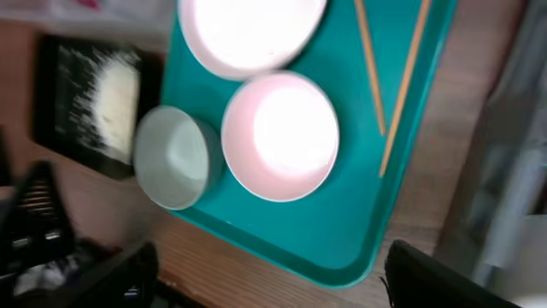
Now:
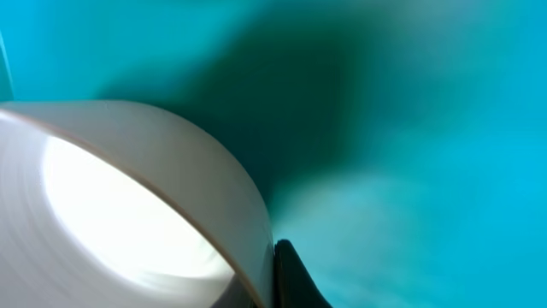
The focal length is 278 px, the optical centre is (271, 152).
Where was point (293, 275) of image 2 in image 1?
on the gripper
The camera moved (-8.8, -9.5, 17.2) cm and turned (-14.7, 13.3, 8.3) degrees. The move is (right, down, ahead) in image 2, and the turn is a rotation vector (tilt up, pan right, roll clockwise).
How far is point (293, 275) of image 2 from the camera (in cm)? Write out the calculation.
Match in image 1: it moves with the camera, so can't triangulate
Depth ~ 6.7 cm
